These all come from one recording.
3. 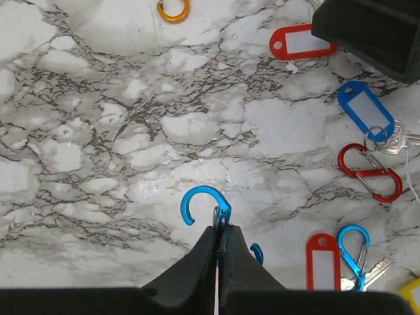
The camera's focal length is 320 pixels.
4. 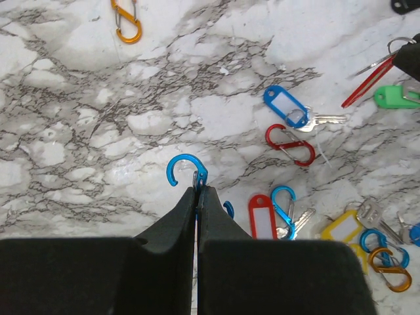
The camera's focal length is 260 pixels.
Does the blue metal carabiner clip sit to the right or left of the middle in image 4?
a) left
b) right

b)

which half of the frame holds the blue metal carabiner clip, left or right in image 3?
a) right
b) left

a)

